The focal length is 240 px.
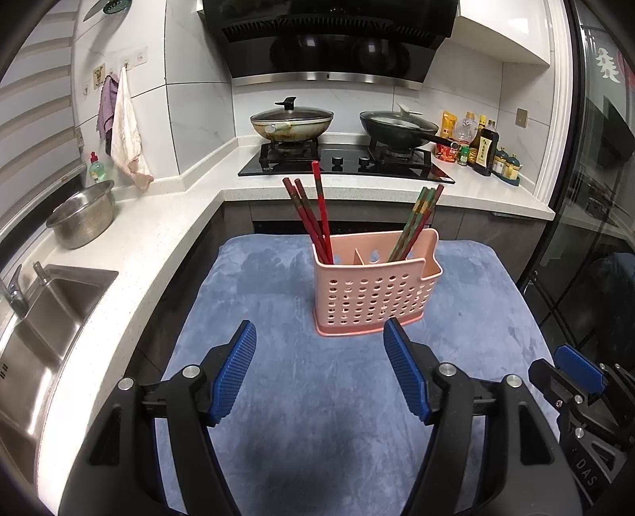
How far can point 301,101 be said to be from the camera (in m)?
1.002

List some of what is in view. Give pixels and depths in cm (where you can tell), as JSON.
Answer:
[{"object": "blue cloth", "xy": [318, 397], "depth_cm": 29.1}, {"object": "pink perforated utensil holder", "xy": [373, 288], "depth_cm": 30.7}, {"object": "dark glass door", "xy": [595, 238]}, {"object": "steel colander", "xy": [83, 216]}, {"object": "L-shaped white counter", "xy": [159, 214], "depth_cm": 56.6}]

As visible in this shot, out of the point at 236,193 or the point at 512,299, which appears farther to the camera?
the point at 236,193

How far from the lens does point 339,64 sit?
813 mm

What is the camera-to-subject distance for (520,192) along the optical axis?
31.27 inches

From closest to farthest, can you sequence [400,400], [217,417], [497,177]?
[217,417]
[400,400]
[497,177]

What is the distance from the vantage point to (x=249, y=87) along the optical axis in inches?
37.20

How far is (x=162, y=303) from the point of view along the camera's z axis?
0.405 metres

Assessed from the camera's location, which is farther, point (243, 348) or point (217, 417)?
point (243, 348)

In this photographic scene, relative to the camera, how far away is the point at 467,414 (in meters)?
0.050

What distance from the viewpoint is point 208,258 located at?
2.035 feet

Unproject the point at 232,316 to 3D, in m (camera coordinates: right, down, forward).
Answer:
(-0.148, 0.101, 0.395)

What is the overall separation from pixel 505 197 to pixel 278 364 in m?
0.943

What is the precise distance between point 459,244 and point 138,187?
0.994 m

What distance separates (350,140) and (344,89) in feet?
0.884

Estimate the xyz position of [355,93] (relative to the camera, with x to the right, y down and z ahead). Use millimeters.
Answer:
(180, -788, 970)

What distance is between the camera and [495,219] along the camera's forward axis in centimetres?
73.0

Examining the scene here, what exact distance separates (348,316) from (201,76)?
3.081 feet
